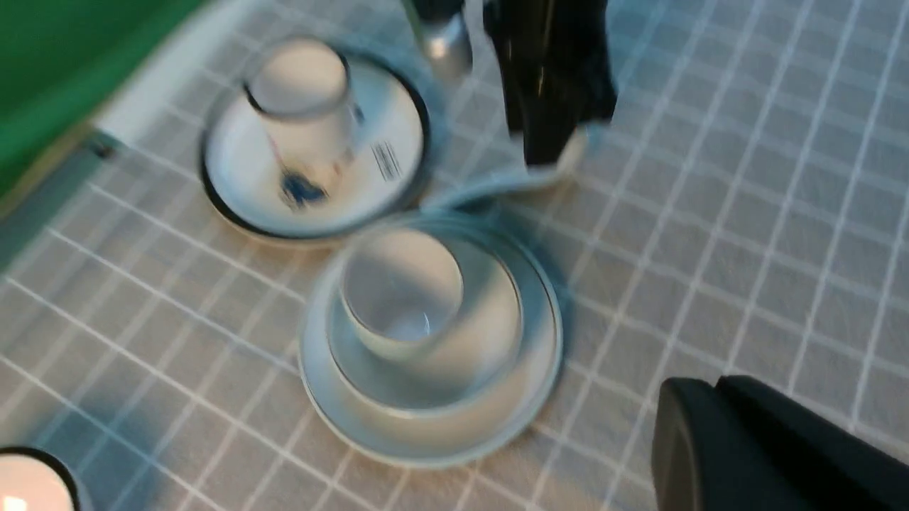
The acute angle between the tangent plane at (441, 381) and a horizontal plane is 22 deg.
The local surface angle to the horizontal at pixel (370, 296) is 54 deg.
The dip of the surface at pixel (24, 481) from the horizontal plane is 46 deg.
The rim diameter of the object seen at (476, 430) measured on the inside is 17.0 centimeters.
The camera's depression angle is 60 deg.
